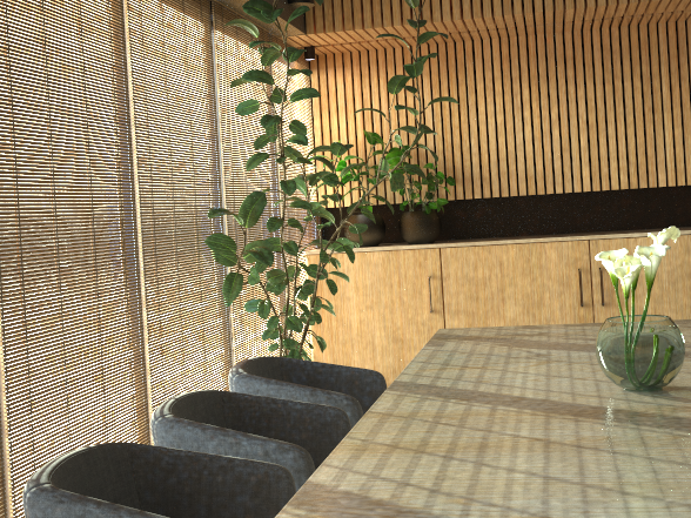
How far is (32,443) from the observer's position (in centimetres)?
430

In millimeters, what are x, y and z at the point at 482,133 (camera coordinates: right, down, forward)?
(1234, -1134, 9359)

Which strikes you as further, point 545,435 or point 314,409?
point 314,409

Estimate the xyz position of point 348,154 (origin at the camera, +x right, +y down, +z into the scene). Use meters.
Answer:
(0.03, -0.97, 9.64)

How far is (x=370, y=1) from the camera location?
8.37 m

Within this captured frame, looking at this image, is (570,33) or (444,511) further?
(570,33)

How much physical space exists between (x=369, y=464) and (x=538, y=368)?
1.56 metres

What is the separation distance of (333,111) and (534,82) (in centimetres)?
184

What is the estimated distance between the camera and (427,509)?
2.32 meters

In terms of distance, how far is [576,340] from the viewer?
489cm

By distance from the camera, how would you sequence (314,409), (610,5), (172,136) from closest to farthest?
(314,409) < (172,136) < (610,5)

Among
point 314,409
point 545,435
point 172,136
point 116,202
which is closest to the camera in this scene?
point 545,435

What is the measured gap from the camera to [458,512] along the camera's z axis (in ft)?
7.47

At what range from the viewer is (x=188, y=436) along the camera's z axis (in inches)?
140

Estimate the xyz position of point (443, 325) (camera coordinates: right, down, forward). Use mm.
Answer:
(835, 567, 8912)

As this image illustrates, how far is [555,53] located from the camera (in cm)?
939

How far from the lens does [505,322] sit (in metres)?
8.81

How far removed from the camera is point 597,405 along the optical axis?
3.33 metres

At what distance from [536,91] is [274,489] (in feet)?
22.0

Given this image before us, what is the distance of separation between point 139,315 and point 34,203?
123cm

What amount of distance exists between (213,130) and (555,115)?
369cm

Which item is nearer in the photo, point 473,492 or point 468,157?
point 473,492

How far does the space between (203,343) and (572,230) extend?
4.27m
